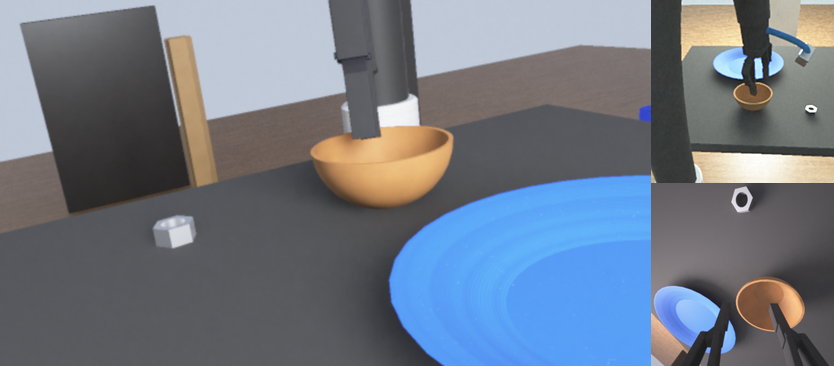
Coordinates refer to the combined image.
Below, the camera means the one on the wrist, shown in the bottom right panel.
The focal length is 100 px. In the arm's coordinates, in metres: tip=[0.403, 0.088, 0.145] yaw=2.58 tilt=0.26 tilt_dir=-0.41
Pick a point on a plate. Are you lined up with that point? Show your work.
Plate: at (689, 315)
Where the gripper would land: (754, 289)
Offset right in the picture ≈ -0.189 m
Offset up in the picture ≈ -0.131 m
Picture right, in the arm's axes = (cos(yaw), sin(yaw)) = (cos(2.58), sin(2.58)) = (-0.846, 0.533)
Picture up, in the arm's axes = (-sin(yaw), cos(yaw)) = (-0.533, -0.846)
Move = offset right · picture right + offset up · picture up = -0.189 · (-0.846, 0.533) + (-0.131) · (-0.533, -0.846) = (0.230, 0.010) m
New position = tip + move = (0.403, 0.088) + (0.230, 0.010) = (0.633, 0.098) m
Distance to move = √(0.230² + 0.010²) = 0.230 m
Lined up (within 0.02 m)? 0.230 ≥ 0.02, so no
